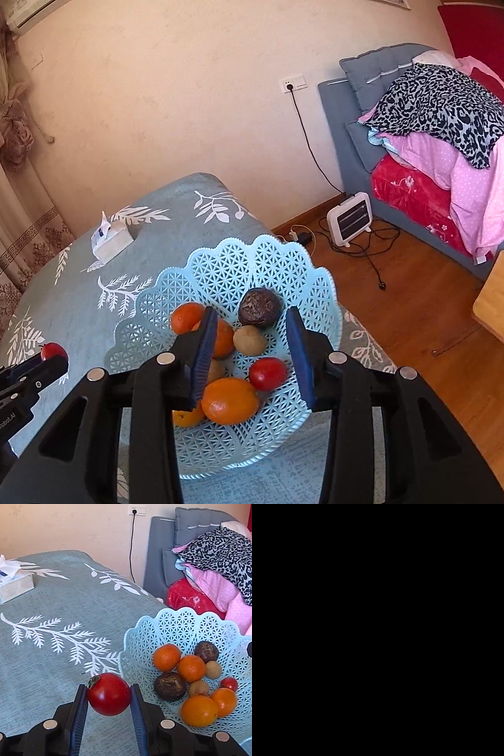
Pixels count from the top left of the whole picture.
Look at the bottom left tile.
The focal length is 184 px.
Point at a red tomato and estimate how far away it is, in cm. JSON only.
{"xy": [108, 693], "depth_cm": 10.7}
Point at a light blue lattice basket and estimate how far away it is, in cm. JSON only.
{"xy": [196, 627], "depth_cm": 27.3}
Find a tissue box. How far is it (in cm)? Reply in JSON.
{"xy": [8, 584], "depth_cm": 34.2}
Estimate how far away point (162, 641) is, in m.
0.27
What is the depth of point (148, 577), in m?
1.62
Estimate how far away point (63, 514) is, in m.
0.96
